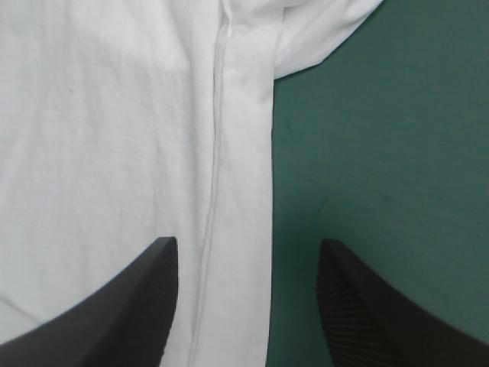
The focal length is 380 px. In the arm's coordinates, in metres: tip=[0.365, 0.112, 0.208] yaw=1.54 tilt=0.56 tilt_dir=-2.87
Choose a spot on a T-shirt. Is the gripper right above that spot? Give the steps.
T-shirt: at (136, 102)
Going straight down, the gripper lands at: (279, 247)
Offset right in the picture ≈ -0.102 m
Offset up in the picture ≈ 0.100 m
Picture right, in the arm's axes = (cos(yaw), sin(yaw)) = (cos(1.54), sin(1.54)) = (0.031, 1.000)
Picture up, in the arm's axes = (-sin(yaw), cos(yaw)) = (-1.000, 0.031)
Move = offset right · picture right + offset up · picture up = -0.102 · (0.031, 1.000) + 0.100 · (-1.000, 0.031) = (-0.103, -0.099) m
Target = tip + move = (0.365, 0.112) + (-0.103, -0.099) = (0.262, 0.013) m
Length of the move = √((-0.103)² + (-0.099)²) = 0.143 m
Lined up (within 0.02 m)? 0.143 ≥ 0.02, so no
